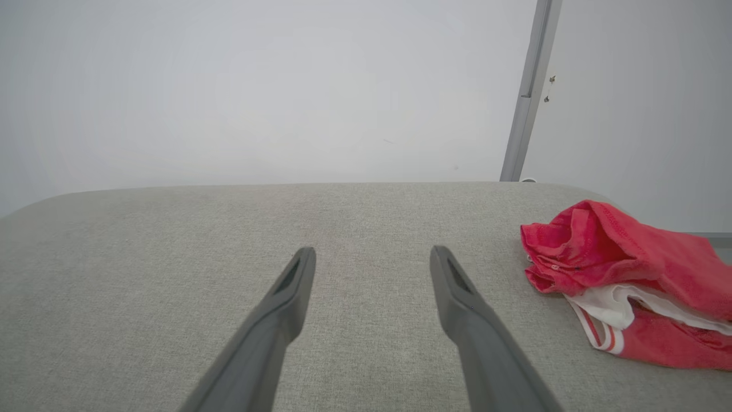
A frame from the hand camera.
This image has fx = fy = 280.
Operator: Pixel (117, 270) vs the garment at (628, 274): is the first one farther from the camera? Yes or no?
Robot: Yes.
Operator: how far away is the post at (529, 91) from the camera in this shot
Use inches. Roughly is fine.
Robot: 21
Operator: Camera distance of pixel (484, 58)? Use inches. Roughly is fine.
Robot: 20
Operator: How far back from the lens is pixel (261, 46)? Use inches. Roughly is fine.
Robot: 21
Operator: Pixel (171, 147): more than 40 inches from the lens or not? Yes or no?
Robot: No.
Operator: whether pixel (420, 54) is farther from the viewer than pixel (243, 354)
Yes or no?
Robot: Yes.
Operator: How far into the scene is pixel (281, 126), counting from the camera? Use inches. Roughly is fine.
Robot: 24
